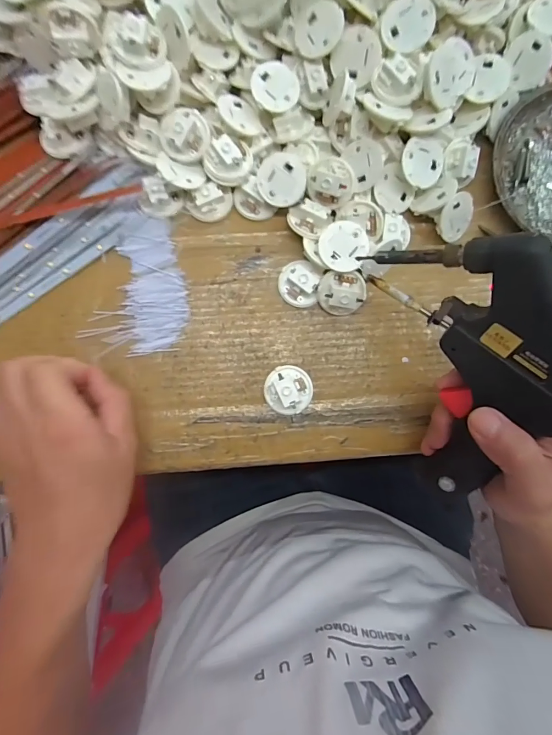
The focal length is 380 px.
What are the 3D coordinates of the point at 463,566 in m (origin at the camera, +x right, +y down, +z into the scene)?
(0.227, 0.238, 0.464)

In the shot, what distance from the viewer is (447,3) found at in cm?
25.7

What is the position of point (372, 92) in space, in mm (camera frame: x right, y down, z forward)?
(73, -208, 274)

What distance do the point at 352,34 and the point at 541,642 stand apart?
1.469 ft

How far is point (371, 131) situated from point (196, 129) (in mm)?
137

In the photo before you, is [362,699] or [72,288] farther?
[72,288]

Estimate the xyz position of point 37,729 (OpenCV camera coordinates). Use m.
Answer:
(-0.147, 0.223, 0.257)

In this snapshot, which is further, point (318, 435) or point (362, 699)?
point (318, 435)

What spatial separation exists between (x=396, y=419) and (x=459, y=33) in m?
0.309

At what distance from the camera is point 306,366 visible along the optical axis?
0.314m

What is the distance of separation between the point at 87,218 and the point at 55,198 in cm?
2.7

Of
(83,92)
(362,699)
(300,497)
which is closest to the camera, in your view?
(362,699)

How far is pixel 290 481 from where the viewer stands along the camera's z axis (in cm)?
52.8

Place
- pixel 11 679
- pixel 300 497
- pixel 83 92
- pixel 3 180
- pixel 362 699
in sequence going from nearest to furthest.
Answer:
1. pixel 362 699
2. pixel 11 679
3. pixel 83 92
4. pixel 3 180
5. pixel 300 497

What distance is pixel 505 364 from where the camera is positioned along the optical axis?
20.7 centimetres

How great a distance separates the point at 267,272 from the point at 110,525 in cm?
21.8

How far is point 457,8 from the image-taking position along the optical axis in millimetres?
263

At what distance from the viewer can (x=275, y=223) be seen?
0.319m

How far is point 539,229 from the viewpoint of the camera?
1.012ft

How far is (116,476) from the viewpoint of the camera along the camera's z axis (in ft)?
0.875

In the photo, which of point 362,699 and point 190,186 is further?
point 190,186

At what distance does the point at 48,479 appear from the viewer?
243mm

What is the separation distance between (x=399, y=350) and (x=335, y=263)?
0.299 feet
